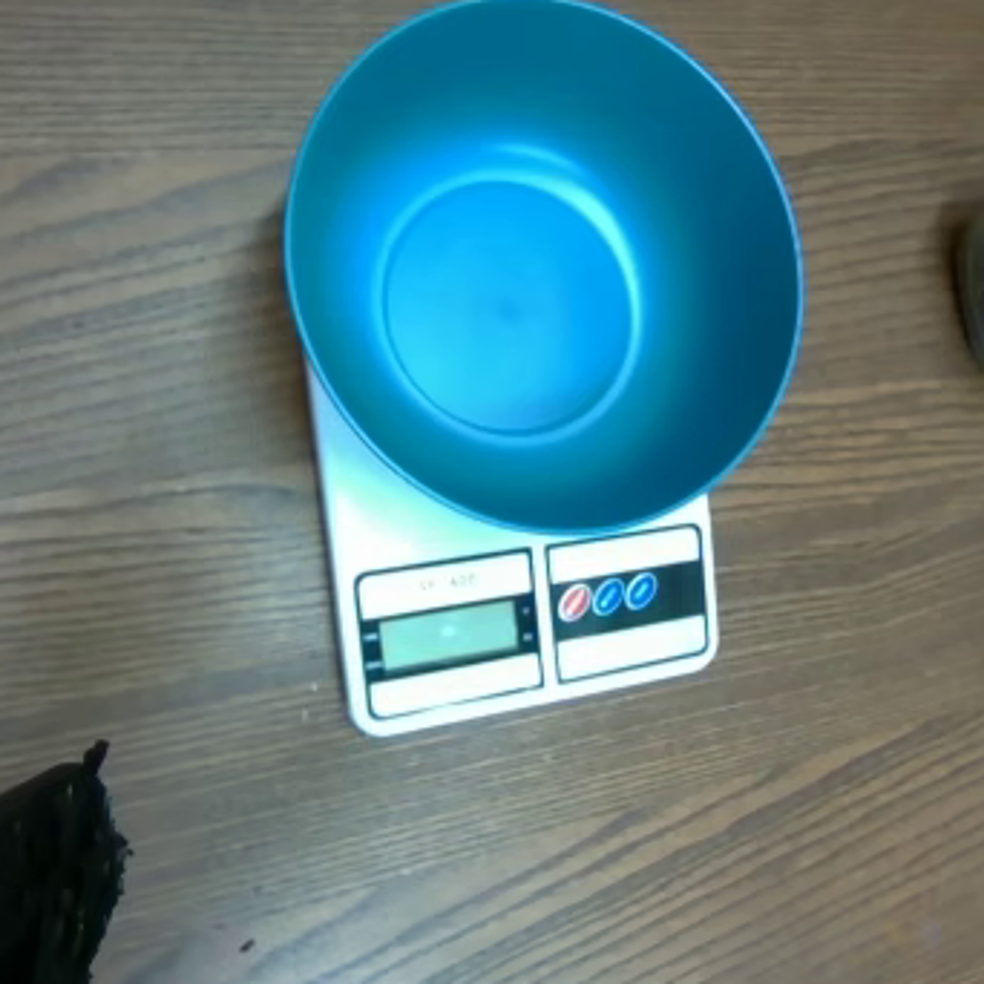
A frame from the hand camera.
### How far does the hand have to reach forward to get level with the blue bowl @ (545, 257)? No need to be exact.
28 cm

### how far is the white scale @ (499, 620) away from the gripper tips
No need to be exact.
26 cm

### Relative to my fingertips, how far to the side is the blue bowl @ (545, 257)? No need to be exact.
1 cm to the left

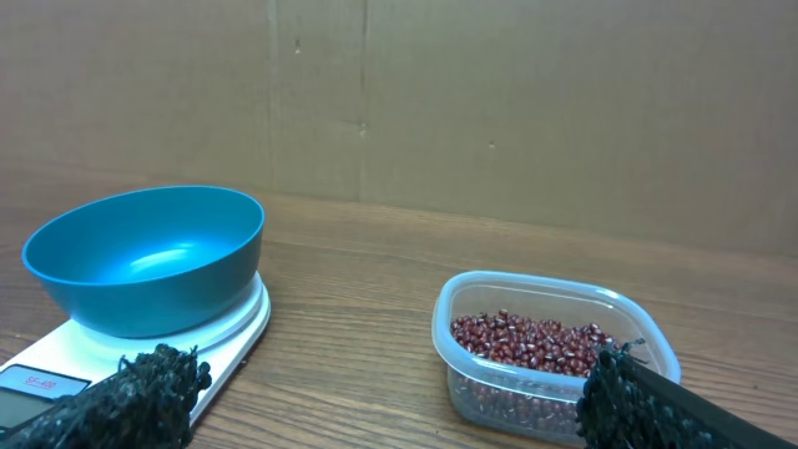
### How far does the hand have to reach forward to get level with the blue bowl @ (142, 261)? No need to be exact.
25 cm

### Relative to my fingertips, how far to the side is the blue bowl? No need to be exact.
24 cm to the left

